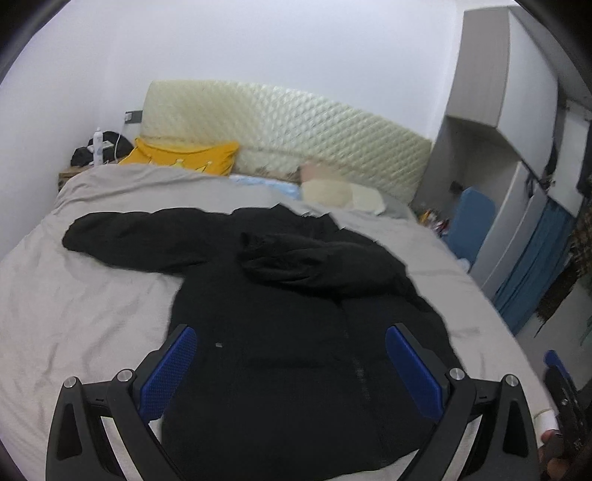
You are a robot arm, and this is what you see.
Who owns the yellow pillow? I can't tell from the photo who owns it.
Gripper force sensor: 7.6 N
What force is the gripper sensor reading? 7.6 N
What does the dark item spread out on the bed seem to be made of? It seems to be made of fabric.
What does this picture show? It shows a bed with a pale quilted headboard and a dark garment spread out on it, with the gripper's jaws in the foreground and a cabinet and hanging clothes to the right.
Between the jacket at x=280, y=297 and the quilted headboard at x=295, y=126, which is at greater depth? Answer in a sentence. The quilted headboard, it's more distant.
